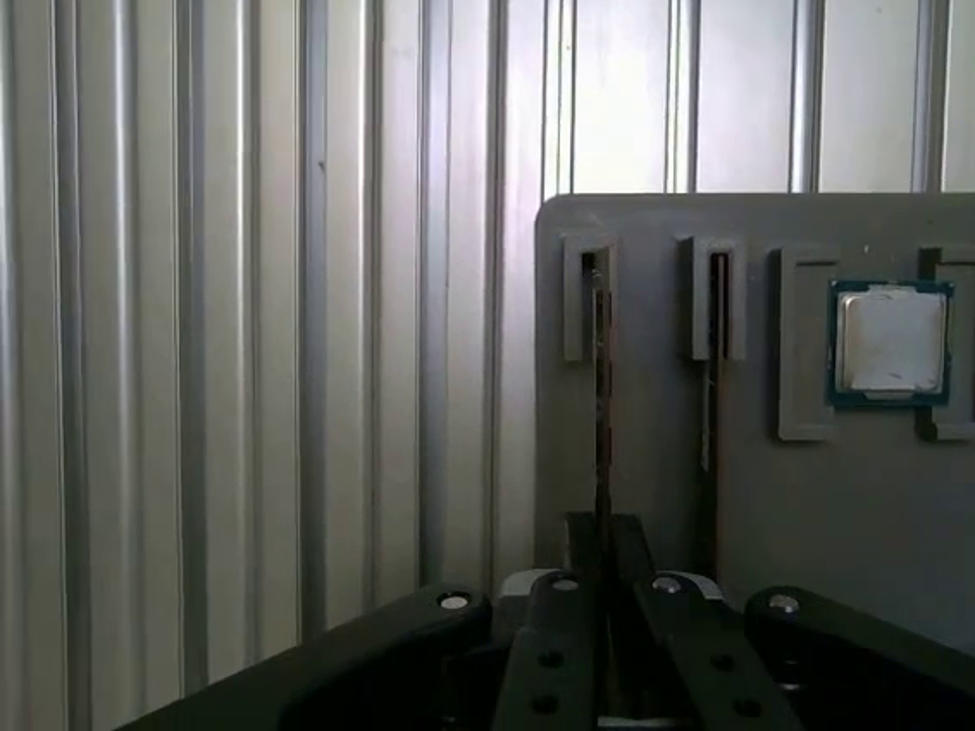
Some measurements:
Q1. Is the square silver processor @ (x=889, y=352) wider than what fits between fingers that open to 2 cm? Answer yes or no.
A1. Yes

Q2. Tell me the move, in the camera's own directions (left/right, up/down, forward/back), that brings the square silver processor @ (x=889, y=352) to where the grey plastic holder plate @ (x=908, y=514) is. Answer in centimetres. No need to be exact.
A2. 1 cm to the right; 5 cm down; 1 cm forward

